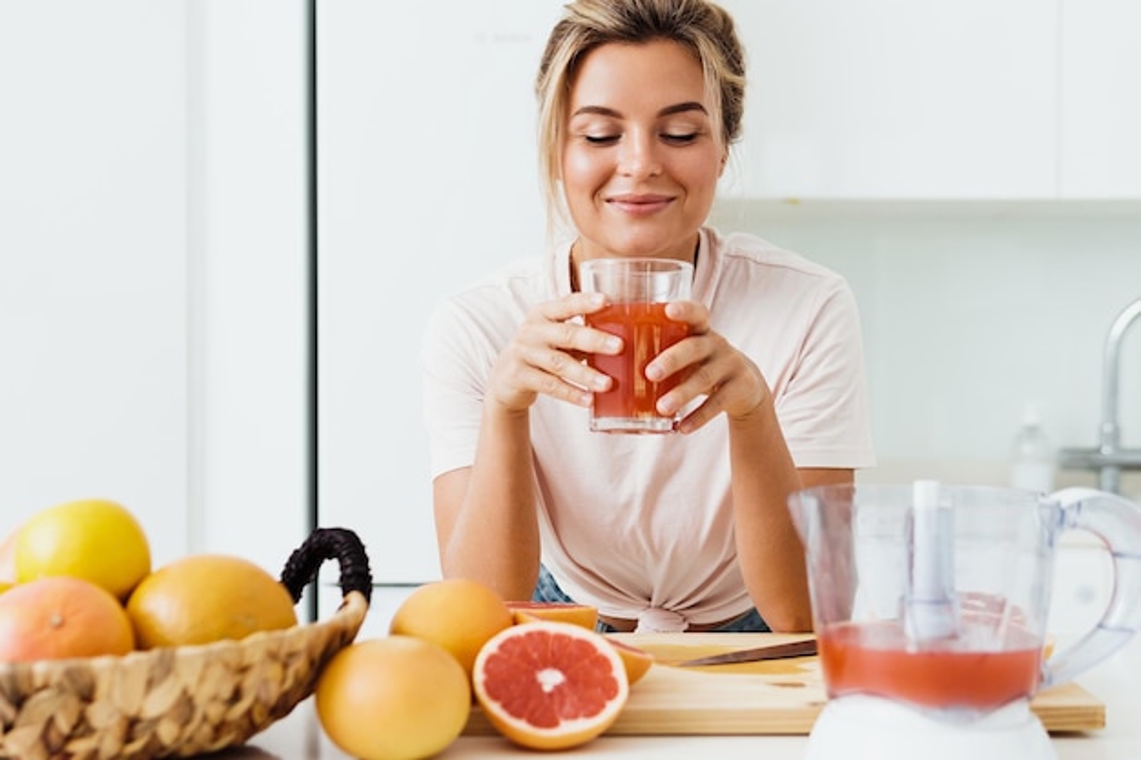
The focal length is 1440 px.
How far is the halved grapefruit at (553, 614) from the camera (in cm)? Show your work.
Edges: (508, 609), (598, 618)
Real size ≈ 6.9 cm
Size in pixels = √((598 − 508)² + (618 − 609)²) = 90 px
Distance = focal length × real size ÷ size in pixels = 1440 × 6.9 ÷ 90 = 110.4 cm
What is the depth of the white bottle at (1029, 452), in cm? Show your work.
Edges: (1036, 403), (1027, 489)
Real size ≈ 17.6 cm
Size in pixels = √((1036 − 1027)² + (489 − 403)²) = 86 px
Distance = focal length × real size ÷ size in pixels = 1440 × 17.6 ÷ 86 = 294.7 cm
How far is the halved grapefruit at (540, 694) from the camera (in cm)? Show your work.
Edges: (471, 684), (629, 684)
Real size ≈ 10.1 cm
Size in pixels = 629 − 471 = 158 px
Distance = focal length × real size ÷ size in pixels = 1440 × 10.1 ÷ 158 = 92.1 cm
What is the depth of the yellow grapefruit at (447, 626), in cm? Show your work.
Edges: (389, 631), (512, 620)
Real size ≈ 8.2 cm
Size in pixels = √((512 − 389)² + (631 − 620)²) = 123 px
Distance = focal length × real size ÷ size in pixels = 1440 × 8.2 ÷ 123 = 96.0 cm
